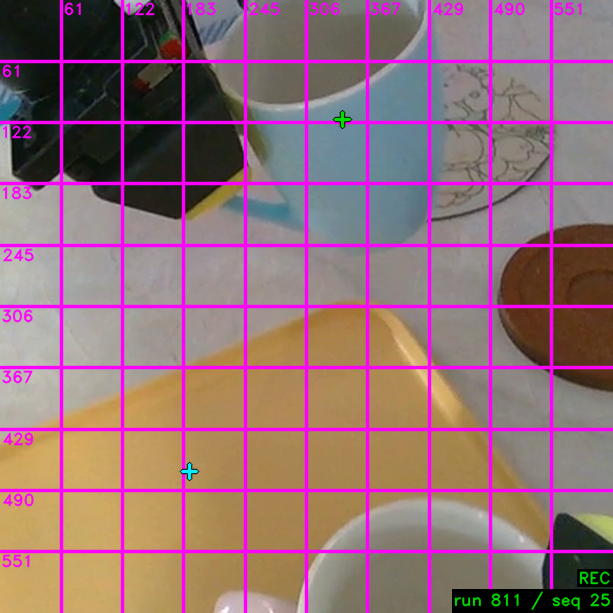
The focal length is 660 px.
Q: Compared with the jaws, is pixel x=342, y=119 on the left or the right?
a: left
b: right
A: b: right
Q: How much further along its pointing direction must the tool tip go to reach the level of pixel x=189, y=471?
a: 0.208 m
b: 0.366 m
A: a: 0.208 m
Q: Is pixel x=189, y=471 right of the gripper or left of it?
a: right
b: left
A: b: left
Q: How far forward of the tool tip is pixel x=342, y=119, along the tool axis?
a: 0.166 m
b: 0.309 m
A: a: 0.166 m
